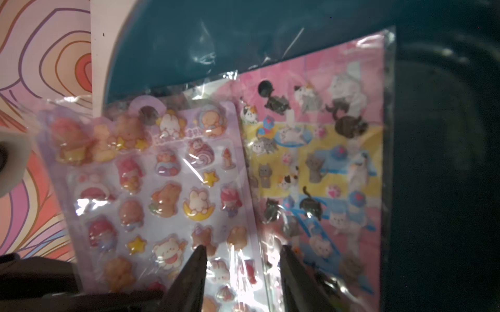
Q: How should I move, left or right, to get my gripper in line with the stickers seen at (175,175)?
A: left
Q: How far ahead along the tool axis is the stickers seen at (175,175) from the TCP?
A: around 1.1 inches
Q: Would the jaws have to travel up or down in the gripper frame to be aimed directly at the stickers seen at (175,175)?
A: up
